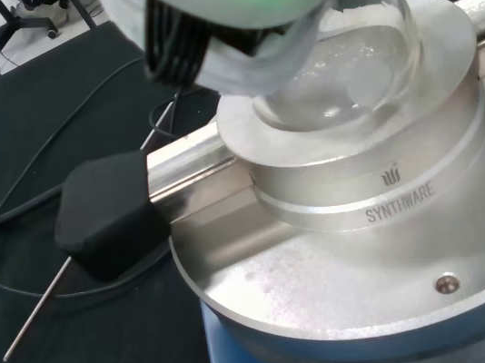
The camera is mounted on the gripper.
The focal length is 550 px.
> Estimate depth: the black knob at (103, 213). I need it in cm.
approximately 16.6 cm
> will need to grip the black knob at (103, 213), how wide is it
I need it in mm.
approximately 32 mm
